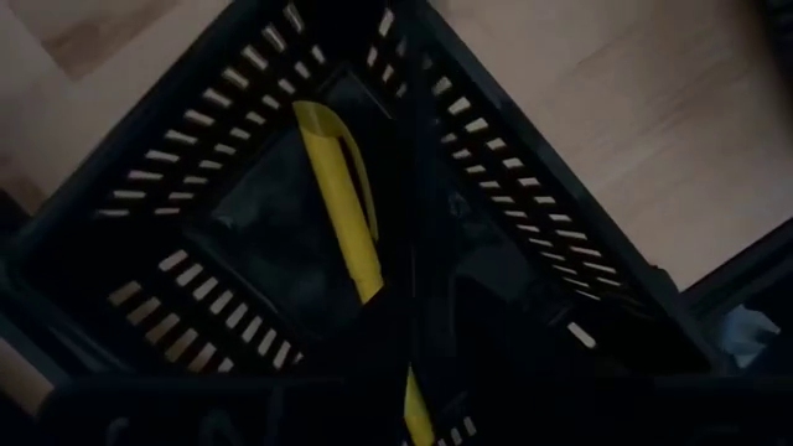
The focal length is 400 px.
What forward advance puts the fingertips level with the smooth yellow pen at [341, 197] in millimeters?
41 millimeters

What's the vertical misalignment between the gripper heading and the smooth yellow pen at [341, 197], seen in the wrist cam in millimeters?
16 millimeters up

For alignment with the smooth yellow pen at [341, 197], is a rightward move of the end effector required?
no

